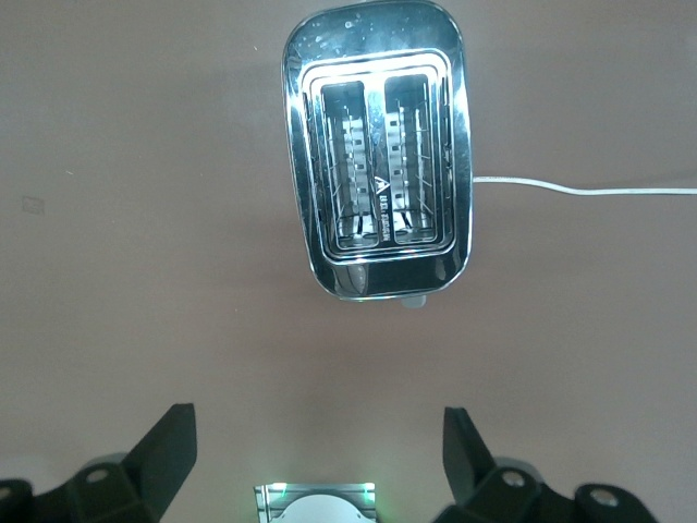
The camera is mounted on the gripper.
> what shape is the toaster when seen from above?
it's a long rectangle with rounded corners.
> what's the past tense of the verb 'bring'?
brought
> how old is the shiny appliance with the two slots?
can't tell from the photo
> Camera-to-toaster at (379, 153) range?
approx. 375 mm
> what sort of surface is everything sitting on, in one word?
tabletop
> Quick one: the spot at (590, 22) nearer the lens than the spot at (622, 379)? Reply YES or NO.
YES
> Tell me which of the spot at (628, 247) and the spot at (76, 401) is more distant from the lens.
the spot at (76, 401)
> Is the spot at (447, 190) nearer the camera than the spot at (283, 425), or is it the reverse?
the spot at (447, 190)
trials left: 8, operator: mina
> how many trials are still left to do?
8 trials
